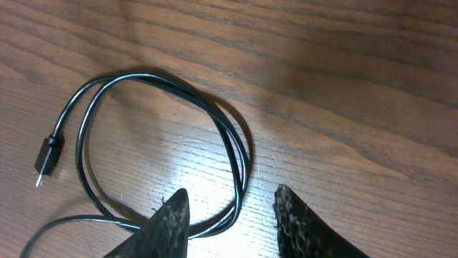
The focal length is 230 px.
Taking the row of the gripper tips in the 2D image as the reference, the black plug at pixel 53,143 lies above it.
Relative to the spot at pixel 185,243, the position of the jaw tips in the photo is higher.
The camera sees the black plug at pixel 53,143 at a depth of 18.6 cm.
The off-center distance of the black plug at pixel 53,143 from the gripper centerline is 14.1 cm to the left.
